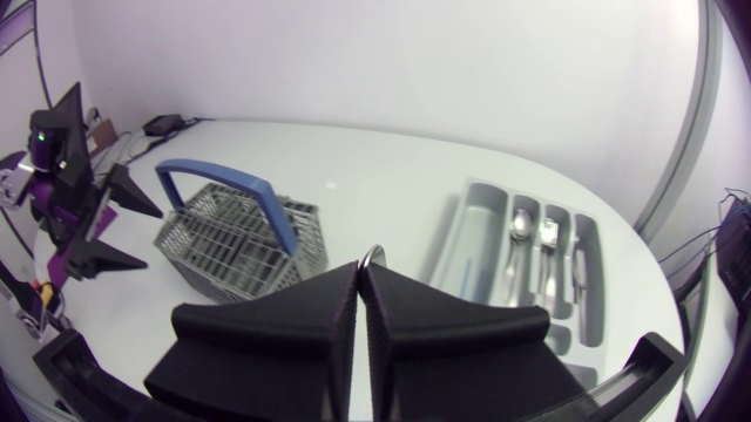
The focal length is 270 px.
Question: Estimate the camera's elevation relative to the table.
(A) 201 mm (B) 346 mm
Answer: B

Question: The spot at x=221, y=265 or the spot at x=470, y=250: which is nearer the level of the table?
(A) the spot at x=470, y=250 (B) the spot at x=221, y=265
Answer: A

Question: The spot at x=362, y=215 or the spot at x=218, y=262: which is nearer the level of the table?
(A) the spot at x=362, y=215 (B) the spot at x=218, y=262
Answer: A

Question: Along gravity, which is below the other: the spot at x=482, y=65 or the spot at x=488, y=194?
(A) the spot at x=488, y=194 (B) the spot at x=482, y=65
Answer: A

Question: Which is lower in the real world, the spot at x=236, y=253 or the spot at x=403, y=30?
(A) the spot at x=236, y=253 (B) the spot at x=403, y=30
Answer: A

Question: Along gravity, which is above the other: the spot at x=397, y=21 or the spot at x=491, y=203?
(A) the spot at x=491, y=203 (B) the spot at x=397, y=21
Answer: B

